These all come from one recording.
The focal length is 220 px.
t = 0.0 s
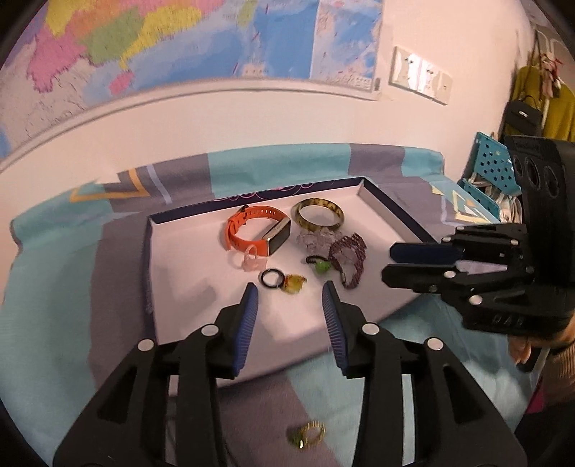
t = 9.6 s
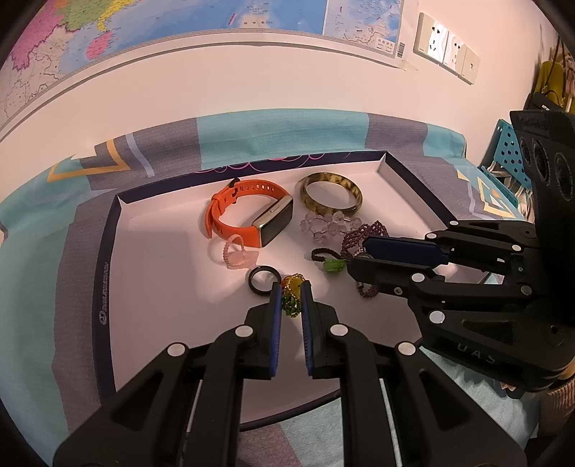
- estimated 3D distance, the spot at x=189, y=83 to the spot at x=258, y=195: 166 mm.
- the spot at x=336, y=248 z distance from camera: 170 mm.
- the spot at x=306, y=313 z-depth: 92 mm.
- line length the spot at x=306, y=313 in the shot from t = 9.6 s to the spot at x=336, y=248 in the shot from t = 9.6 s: 86 mm.
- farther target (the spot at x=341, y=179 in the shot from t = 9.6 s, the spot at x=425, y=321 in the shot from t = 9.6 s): The spot at x=341, y=179 in the shot from t = 9.6 s.
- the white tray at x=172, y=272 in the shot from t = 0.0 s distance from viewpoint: 193 mm.
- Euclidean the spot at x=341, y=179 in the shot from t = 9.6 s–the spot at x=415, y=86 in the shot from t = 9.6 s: 284 mm.
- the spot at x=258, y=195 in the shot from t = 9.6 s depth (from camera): 205 mm.
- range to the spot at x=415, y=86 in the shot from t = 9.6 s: 292 mm.
